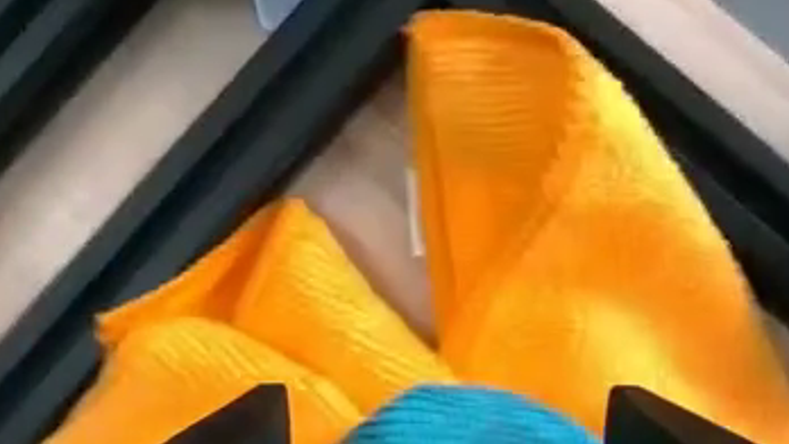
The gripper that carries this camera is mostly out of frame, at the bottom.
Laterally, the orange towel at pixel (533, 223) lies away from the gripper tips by 0.7 in right.
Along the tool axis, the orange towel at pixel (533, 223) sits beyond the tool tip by 1.8 in.
